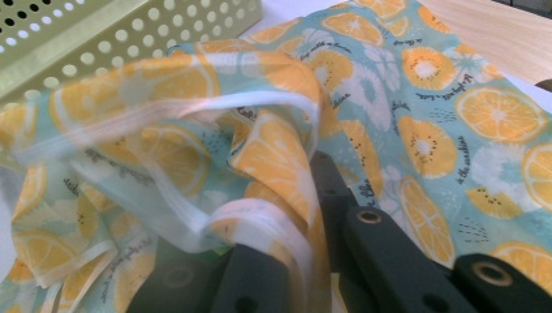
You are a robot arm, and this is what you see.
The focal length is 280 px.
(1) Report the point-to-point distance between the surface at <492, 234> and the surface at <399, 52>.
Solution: ~14.9 cm
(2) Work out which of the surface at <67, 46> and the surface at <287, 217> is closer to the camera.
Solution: the surface at <287, 217>
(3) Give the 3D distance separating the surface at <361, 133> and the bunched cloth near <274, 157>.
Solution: ~11.0 cm
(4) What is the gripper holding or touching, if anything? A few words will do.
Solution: A fruit-patterned cloth
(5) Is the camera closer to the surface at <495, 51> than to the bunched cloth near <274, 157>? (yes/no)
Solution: no
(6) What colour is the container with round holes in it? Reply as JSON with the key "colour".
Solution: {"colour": "pale yellow-green"}
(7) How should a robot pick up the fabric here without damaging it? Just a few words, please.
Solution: Pinch a fold gently; don't yank.
